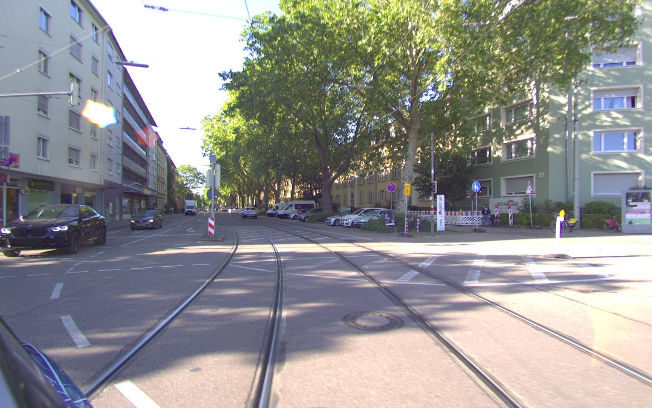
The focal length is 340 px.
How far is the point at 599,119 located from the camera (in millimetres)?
23665

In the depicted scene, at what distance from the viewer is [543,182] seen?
2473cm

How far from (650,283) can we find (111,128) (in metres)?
40.3

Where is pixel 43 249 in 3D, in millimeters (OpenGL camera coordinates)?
(-9133, -1503, -11163)

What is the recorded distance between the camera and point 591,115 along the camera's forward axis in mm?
23799

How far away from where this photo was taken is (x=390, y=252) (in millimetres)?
11751

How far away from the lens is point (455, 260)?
959 centimetres

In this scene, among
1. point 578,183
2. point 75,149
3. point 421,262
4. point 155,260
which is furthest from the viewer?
point 75,149

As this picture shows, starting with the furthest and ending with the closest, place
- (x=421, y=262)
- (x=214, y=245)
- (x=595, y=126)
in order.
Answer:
(x=595, y=126)
(x=214, y=245)
(x=421, y=262)

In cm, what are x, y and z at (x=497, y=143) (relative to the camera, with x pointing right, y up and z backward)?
(1497, 487, -2878)

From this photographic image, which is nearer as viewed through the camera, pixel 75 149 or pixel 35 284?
pixel 35 284

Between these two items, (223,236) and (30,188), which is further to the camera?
(30,188)

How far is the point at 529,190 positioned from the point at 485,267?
71.0 feet

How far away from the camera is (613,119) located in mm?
23503

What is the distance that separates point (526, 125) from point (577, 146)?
576cm

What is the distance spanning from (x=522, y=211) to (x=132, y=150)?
149ft

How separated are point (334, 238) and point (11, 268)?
12.4 metres

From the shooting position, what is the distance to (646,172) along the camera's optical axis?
22950mm

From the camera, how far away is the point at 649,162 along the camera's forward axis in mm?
22925

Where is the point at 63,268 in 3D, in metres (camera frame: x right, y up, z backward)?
(-7.26, -1.78, -9.55)

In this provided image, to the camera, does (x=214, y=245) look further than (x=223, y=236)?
No

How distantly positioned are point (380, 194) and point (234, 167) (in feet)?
106

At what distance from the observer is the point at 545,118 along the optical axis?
24.6 metres
